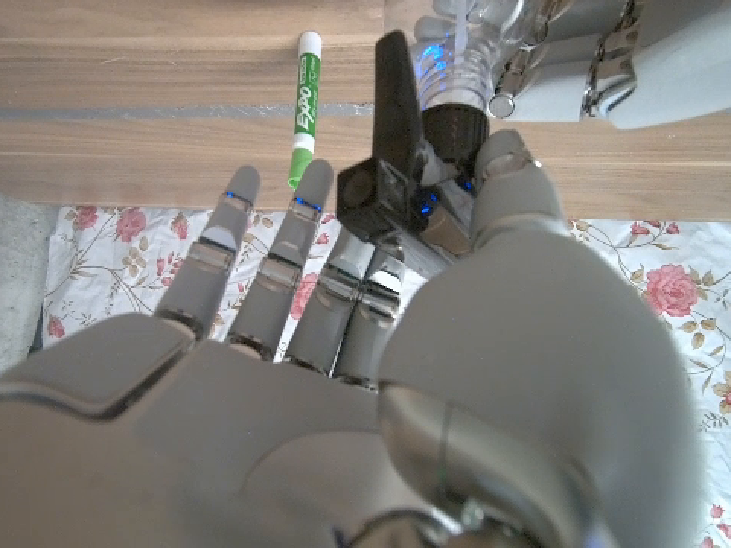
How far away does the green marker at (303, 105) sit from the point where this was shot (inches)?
I'd estimate 10.1 inches.

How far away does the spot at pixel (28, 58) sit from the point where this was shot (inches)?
I'd estimate 11.1 inches.

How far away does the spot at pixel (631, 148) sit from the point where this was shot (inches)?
I'd estimate 16.8 inches.

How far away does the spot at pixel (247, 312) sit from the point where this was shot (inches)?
I'd estimate 4.4 inches.

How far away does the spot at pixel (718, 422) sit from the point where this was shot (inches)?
I'd estimate 22.6 inches.

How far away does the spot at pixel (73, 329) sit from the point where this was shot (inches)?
I'd estimate 21.7 inches.

